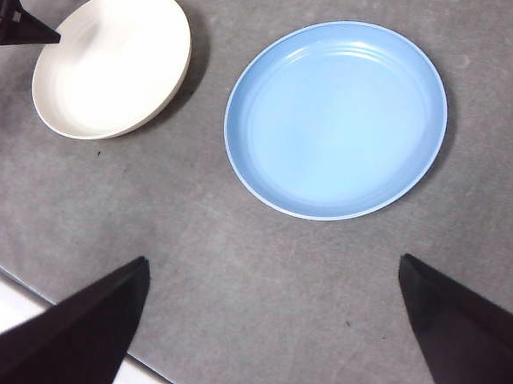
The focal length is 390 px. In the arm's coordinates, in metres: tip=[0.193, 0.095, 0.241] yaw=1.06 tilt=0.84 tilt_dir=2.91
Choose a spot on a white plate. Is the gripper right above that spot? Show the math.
White plate: at (111, 63)
Spot straight below the gripper: (353, 320)
Error right in the image ≈ -0.261 m
Error up in the image ≈ 0.290 m
Image right, in the arm's axes = (cos(yaw), sin(yaw)) = (cos(1.06), sin(1.06)) = (0.489, 0.872)
Image up, in the arm's axes = (-sin(yaw), cos(yaw)) = (-0.872, 0.489)
Move = error right × image right + error up × image up = -0.261 × (0.489, 0.872) + 0.290 × (-0.872, 0.489) = (-0.381, -0.086) m
New position = tip + move = (0.193, 0.095) + (-0.381, -0.086) = (-0.188, 0.009) m
Distance to move = √((-0.381)² + (-0.086)²) = 0.391 m
Lined up (within 0.02 m)? 0.391 ≥ 0.02, so no
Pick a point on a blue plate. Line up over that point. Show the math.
Blue plate: at (337, 118)
Spot straight below the gripper: (353, 320)
Error right in the image ≈ 0.000 m
Error up in the image ≈ 0.181 m
Image right, in the arm's axes = (cos(yaw), sin(yaw)) = (cos(1.06), sin(1.06)) = (0.489, 0.872)
Image up, in the arm's axes = (-sin(yaw), cos(yaw)) = (-0.872, 0.489)
Move = error right × image right + error up × image up = 0.000 × (0.489, 0.872) + 0.181 × (-0.872, 0.489) = (-0.158, 0.089) m
New position = tip + move = (0.193, 0.095) + (-0.158, 0.089) = (0.035, 0.184) m
Distance to move = √((-0.158)² + 0.089²) = 0.181 m
Lined up to begin with (within 0.02 m)? 0.181 ≥ 0.02, so no
